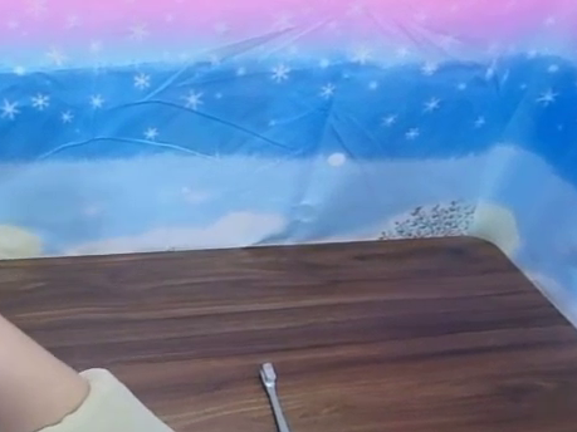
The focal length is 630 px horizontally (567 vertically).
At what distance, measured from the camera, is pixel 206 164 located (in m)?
0.67

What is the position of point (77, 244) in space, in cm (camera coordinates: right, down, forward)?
(-22.1, 2.9, 65.2)

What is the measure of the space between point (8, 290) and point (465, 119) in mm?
509

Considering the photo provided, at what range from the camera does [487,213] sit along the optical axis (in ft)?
2.85

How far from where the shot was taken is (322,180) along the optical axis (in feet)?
2.38

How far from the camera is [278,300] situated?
67.0 cm

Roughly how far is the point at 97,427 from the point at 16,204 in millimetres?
419

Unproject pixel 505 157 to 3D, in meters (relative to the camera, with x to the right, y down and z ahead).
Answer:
(0.235, -0.067, 0.839)

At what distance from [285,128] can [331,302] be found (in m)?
0.20

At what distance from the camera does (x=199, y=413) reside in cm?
52.5

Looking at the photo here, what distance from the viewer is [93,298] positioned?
0.60 m

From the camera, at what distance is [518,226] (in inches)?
32.74

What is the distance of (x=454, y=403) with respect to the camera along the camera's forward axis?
0.61 metres

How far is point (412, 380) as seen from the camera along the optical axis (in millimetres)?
627

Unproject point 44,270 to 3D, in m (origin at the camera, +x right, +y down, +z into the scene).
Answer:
(-0.249, 0.058, 0.622)
